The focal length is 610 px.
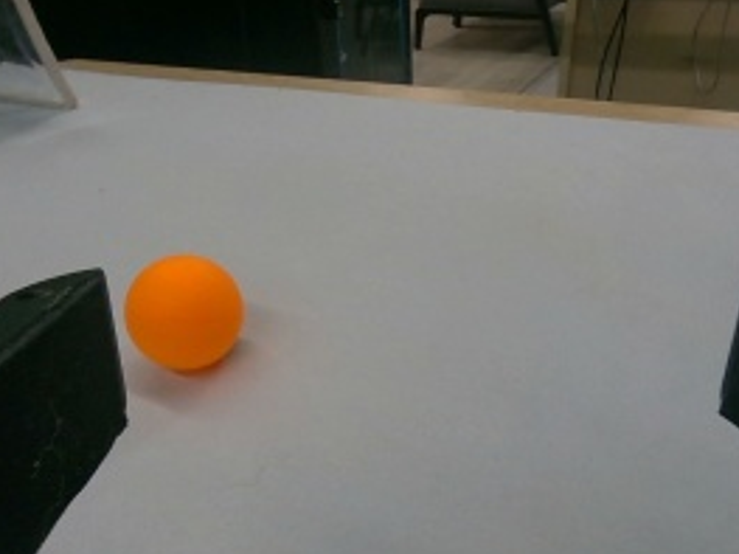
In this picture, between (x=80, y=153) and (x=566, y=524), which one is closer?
(x=566, y=524)

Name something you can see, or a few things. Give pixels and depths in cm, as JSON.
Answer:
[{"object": "ball", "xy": [184, 310], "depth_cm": 20.0}]

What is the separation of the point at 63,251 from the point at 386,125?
22.2 centimetres

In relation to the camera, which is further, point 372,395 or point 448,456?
point 372,395

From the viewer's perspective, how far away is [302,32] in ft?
5.48

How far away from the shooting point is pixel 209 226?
313 mm

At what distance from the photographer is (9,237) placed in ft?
1.05

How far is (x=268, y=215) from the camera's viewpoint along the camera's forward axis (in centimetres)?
31.9

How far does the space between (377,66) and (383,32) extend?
0.11 m

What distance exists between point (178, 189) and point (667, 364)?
0.889 feet

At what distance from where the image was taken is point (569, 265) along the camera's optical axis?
259 mm

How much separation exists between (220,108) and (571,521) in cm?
41.6

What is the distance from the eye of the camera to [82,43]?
125.0cm

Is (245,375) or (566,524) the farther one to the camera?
(245,375)

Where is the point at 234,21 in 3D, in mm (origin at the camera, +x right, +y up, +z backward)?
(-330, 628, -1526)

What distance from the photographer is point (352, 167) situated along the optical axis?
1.203ft

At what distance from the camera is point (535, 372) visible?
0.20 meters

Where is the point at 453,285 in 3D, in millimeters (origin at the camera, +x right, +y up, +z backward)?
(35, -4, -252)
